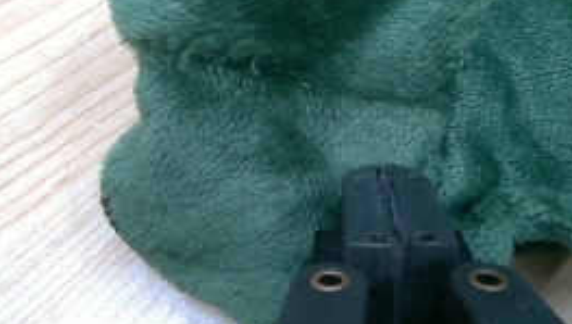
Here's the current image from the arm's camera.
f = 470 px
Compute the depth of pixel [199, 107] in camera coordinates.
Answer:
9.5 cm
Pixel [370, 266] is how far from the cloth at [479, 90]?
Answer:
5.3 cm
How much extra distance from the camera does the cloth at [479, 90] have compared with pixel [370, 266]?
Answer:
2.8 cm
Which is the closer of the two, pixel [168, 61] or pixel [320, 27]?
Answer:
pixel [168, 61]
